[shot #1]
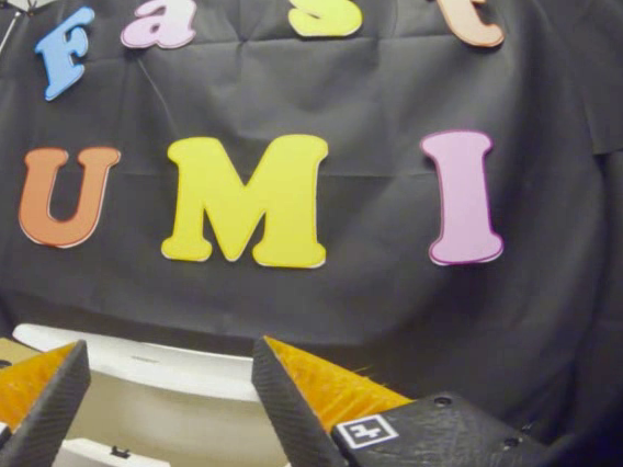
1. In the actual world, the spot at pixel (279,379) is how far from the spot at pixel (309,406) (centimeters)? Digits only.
2.5
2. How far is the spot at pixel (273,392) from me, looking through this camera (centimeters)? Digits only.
12.6
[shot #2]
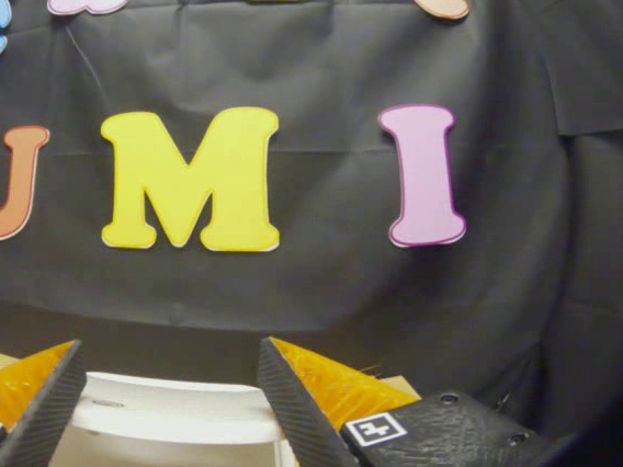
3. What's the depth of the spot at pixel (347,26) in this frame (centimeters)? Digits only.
61.8
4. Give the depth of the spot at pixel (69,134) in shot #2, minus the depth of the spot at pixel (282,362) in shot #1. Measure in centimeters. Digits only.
41.5
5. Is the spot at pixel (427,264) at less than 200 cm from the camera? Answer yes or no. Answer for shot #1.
yes
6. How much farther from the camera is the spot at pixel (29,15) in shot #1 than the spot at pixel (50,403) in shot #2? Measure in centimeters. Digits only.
64.7
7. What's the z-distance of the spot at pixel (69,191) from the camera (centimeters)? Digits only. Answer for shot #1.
70.3
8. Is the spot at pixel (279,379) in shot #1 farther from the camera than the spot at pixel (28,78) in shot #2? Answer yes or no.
no
